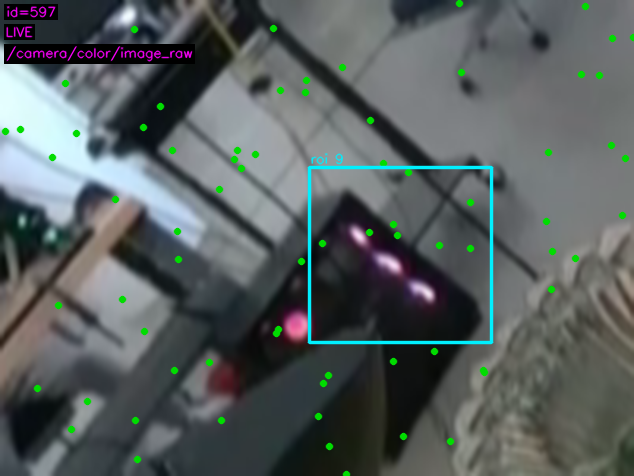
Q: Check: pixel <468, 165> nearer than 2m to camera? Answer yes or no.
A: no
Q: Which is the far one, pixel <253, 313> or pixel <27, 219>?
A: pixel <27, 219>
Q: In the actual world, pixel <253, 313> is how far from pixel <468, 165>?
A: 0.87m
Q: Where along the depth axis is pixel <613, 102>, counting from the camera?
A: 2.81m
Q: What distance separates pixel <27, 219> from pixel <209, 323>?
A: 0.63m
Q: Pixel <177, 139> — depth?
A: 2.89m
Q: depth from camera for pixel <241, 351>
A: 2.44m
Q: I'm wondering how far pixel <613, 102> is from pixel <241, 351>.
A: 1.25m
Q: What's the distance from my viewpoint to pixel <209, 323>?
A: 2.57m
